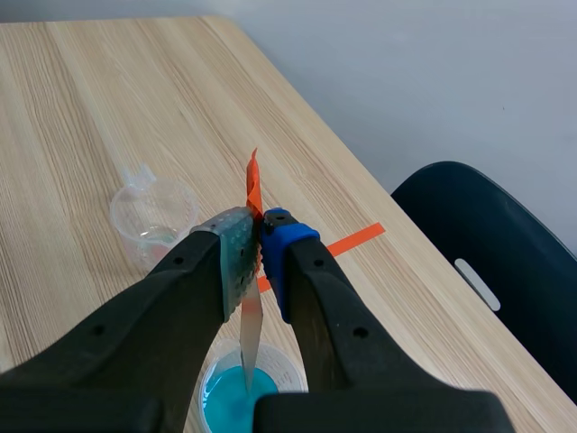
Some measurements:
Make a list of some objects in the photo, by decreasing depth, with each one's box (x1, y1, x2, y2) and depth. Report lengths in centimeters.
1. black chair: [392, 161, 577, 402], 61.2 cm
2. orange tape strip: [258, 223, 385, 292], 55.1 cm
3. clear plastic cup: [110, 165, 198, 271], 48.6 cm
4. cup with blue liquid: [198, 339, 306, 433], 36.3 cm
5. clear plastic cup: [197, 339, 307, 433], 34.4 cm

